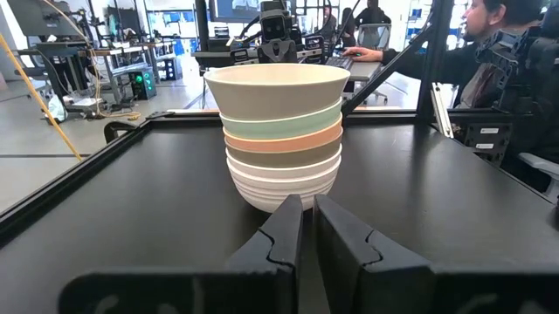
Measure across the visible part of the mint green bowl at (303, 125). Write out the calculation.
Physical size: about 13.1 cm
Opposite edges: (226, 129), (339, 115)
Apparent size = sqrt((339 - 226)^2 + (129 - 115)^2) = 114 px
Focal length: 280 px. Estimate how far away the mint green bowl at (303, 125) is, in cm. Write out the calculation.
Distance = focal length * physical size / apparent size = 280 * 13.1 / 114 = 32.2 cm
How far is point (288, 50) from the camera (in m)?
0.526
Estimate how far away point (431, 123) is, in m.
0.726
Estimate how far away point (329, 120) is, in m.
0.321
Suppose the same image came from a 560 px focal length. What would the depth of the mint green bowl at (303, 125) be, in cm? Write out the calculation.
Distance = focal length * physical size / apparent size = 560 * 13.1 / 114 = 64.4 cm
